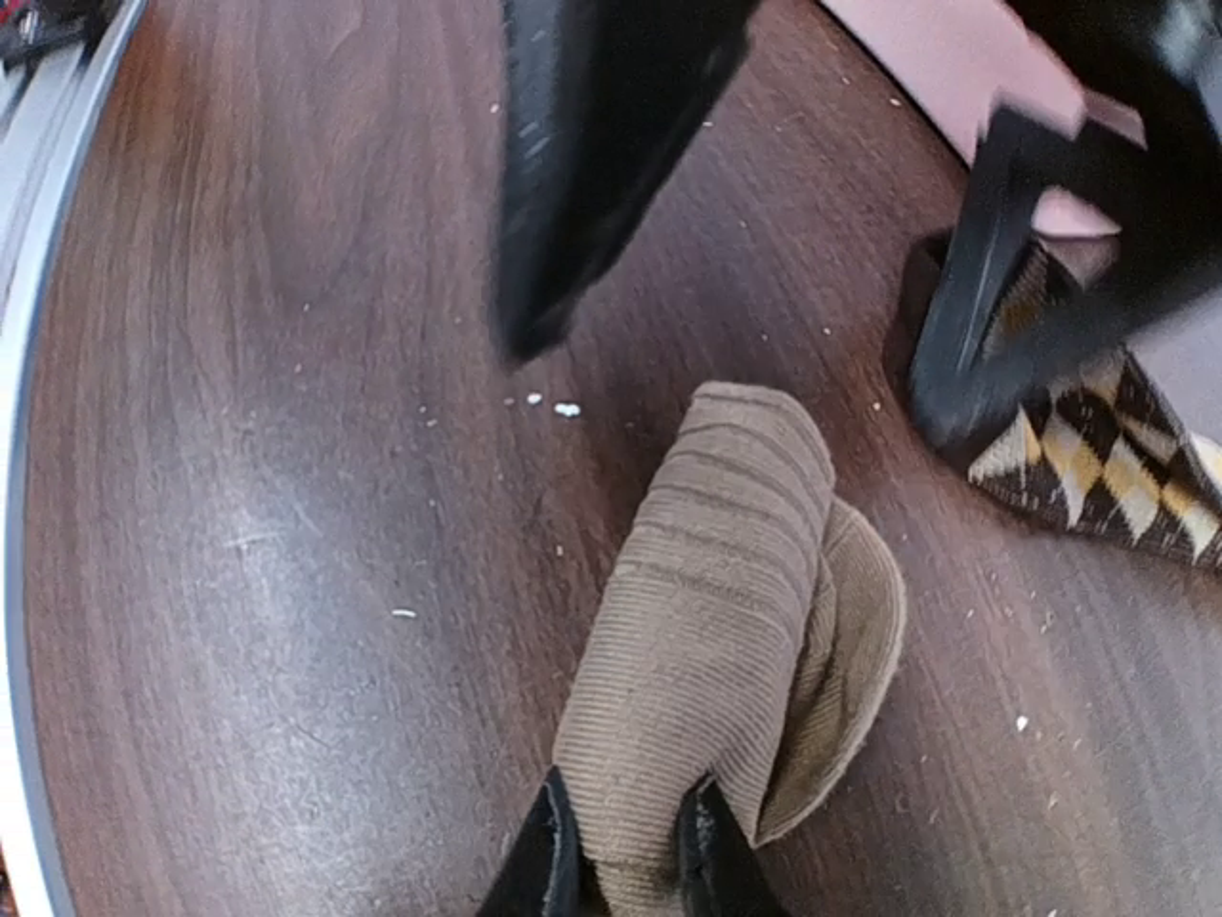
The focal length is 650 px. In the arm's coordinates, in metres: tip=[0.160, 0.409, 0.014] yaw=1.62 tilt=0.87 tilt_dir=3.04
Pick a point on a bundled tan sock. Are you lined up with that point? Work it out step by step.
Bundled tan sock: at (745, 648)
Going straight down, the gripper lands at: (620, 795)
Error right in the picture: about 0.015 m
Error up in the picture: about 0.023 m
Picture right, in the arm's axes = (cos(yaw), sin(yaw)) = (cos(1.62), sin(1.62)) = (-0.049, 0.999)
Picture up, in the arm's axes = (-sin(yaw), cos(yaw)) = (-0.999, -0.049)
Move = error right * picture right + error up * picture up = 0.015 * (-0.049, 0.999) + 0.023 * (-0.999, -0.049) = (-0.024, 0.014) m
Goal = tip + move = (0.160, 0.409) + (-0.024, 0.014) = (0.136, 0.423) m
Distance to move = sqrt((-0.024)^2 + 0.014^2) = 0.028 m
Lined up (within 0.02 m)? 0.028 >= 0.02, so no
